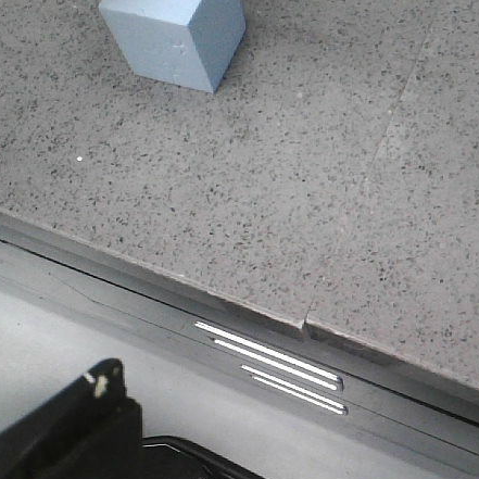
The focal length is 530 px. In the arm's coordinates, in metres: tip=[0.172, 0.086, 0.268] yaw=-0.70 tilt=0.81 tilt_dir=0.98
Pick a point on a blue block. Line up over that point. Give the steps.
Blue block: at (177, 41)
Going straight down, the gripper lands at: (349, 455)
Gap right in the picture ≈ -0.086 m
Gap up in the picture ≈ 0.226 m
Picture right, in the arm's axes = (cos(yaw), sin(yaw)) = (cos(-0.70), sin(-0.70)) = (0.765, -0.644)
Picture up, in the arm's axes = (-sin(yaw), cos(yaw)) = (0.644, 0.765)
Move = gap right × picture right + gap up × picture up = -0.086 × (0.765, -0.644) + 0.226 × (0.644, 0.765) = (0.080, 0.228) m
Target = tip + move = (0.172, 0.086) + (0.080, 0.228) = (0.252, 0.314) m
Length of the move = √(0.080² + 0.228²) = 0.242 m
Lined up before moving (within 0.02 m)? 0.242 ≥ 0.02, so no
